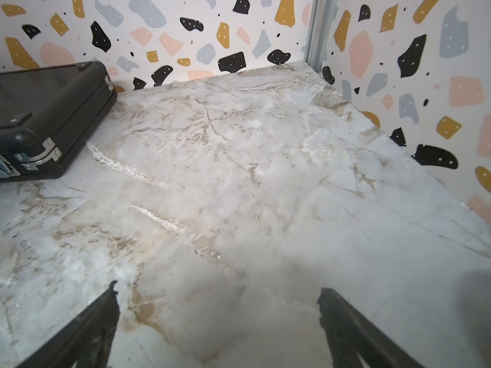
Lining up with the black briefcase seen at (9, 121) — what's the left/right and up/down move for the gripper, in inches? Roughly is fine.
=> Left by 9 in and up by 2 in.
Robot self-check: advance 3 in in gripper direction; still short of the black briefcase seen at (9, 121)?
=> Yes.
